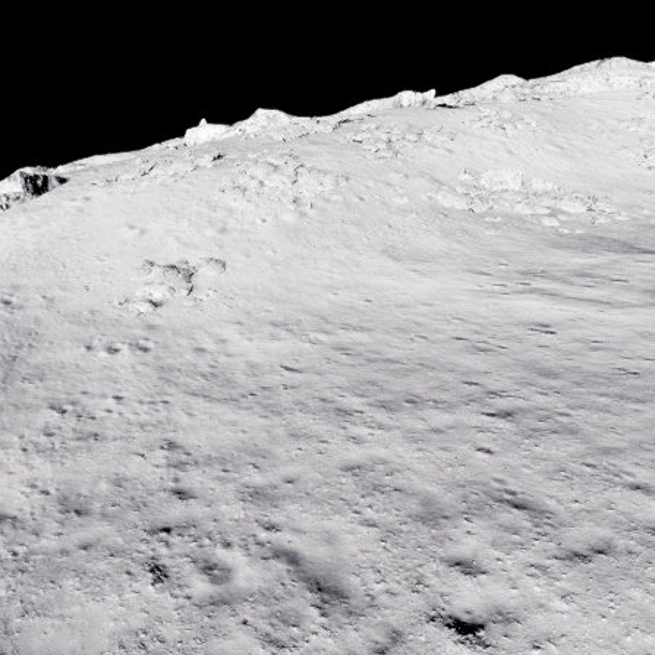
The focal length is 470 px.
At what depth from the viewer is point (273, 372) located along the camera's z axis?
1470cm

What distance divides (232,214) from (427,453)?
21311 millimetres

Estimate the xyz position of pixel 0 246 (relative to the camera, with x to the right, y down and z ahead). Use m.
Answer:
(-19.06, -4.60, 27.26)

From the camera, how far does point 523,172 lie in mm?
33586

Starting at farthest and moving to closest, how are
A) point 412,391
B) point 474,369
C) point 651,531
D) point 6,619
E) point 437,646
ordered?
1. point 474,369
2. point 412,391
3. point 651,531
4. point 6,619
5. point 437,646

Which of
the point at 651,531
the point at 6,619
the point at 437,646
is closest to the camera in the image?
the point at 437,646

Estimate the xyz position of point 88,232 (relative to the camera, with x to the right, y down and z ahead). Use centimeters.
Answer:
(-1406, -549, 2773)

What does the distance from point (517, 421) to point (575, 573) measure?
14.4 feet

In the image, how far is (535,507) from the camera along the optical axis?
8.64 m

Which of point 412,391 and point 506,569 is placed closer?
point 506,569

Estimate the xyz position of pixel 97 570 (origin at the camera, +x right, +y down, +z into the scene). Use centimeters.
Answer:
(-412, 436, 792)

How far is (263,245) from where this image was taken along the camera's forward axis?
81.3 feet

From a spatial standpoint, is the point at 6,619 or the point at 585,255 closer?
the point at 6,619

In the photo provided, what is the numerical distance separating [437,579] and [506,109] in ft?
153

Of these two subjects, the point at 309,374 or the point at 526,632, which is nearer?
the point at 526,632

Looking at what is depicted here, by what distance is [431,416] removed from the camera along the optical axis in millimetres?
11756

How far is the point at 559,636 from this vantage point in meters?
6.34

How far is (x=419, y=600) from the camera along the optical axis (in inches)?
275

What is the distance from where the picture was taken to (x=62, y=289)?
21.9 meters

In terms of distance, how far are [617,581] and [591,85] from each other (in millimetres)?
58954

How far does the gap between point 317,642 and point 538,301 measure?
15373mm

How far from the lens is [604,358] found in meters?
13.8

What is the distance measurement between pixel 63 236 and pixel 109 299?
31.7 feet
